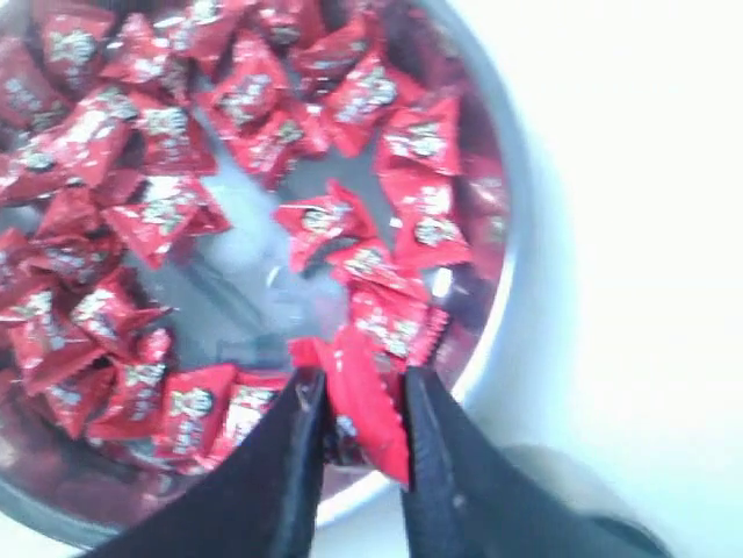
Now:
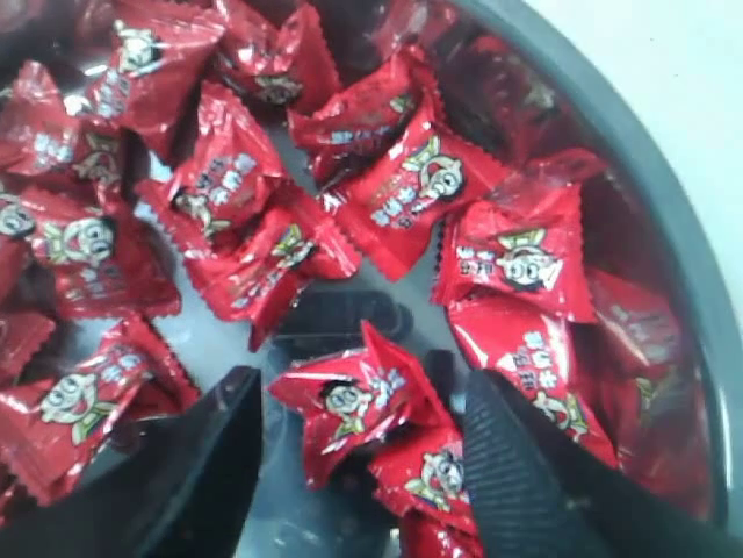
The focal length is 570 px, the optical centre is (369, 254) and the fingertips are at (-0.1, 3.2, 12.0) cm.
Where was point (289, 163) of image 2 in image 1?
[288, 83]
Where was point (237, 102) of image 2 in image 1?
[260, 42]
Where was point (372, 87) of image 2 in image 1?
[342, 35]
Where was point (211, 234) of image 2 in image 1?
[241, 123]
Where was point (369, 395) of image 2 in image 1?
[329, 216]
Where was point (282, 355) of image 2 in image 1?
[278, 197]
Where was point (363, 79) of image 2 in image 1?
[338, 30]
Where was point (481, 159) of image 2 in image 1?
[405, 82]
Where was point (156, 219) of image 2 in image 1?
[204, 116]
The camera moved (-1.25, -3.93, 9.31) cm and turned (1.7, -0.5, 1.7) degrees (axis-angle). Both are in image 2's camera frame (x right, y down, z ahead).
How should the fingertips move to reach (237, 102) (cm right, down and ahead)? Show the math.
In image 1: (260, 42)
Lens distortion: small
Without the rotation = (260, 42) rotated by (-1.7, 0.5, -1.7) degrees = (260, 65)
Disparity in y = 65 - 102 = -37 px
Pixels from centre = 65 - 254 = -189 px
Depth = (focal length · move down - pixels from centre · move ahead) / disparity = (570 · (-3.93) - (-189) · 9.31) / (-37) = (-2240.1 - (-1759.59)) / (-37) = -480.51 / (-37) = 13.0 cm
Right of the camera = (x - centre x) · depth / focal length = (237 - 369) · 13.0 / 570 = -3.0 cm
Down from the camera = (y - centre y) · depth / focal length = (102 - 254) · 13.0 / 570 = -3.5 cm
Offset = (right, down, depth) - fingertips = (-3.0, -3.5, 13.0) - (-0.1, 3.2, 12.0) = (-2.9, -6.7, 1.0) cm
Between the fingers? no
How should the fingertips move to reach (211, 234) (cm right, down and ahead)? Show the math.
In image 1: (241, 123)
Lens distortion: small
Without the rotation = (241, 123) rotated by (-1.7, 0.5, -1.7) degrees = (243, 145)
Disparity in y = 145 - 234 = -89 px
Pixels from centre = 145 - 254 = -109 px
Depth = (focal length · move down - pixels from centre · move ahead) / disparity = (570 · (-3.93) - (-109) · 9.31) / (-89) = (-2240.1 - (-1014.79)) / (-89) = -1225.31 / (-89) = 13.8 cm
Right of the camera = (x - centre x) · depth / focal length = (211 - 369) · 13.8 / 570 = -3.8 cm
Down from the camera = (y - centre y) · depth / focal length = (234 - 254) · 13.8 / 570 = -0.5 cm
Offset = (right, down, depth) - fingertips = (-3.8, -0.5, 13.8) - (-0.1, 3.2, 12.0) = (-3.7, -3.7, 1.8) cm
Between the fingers? no
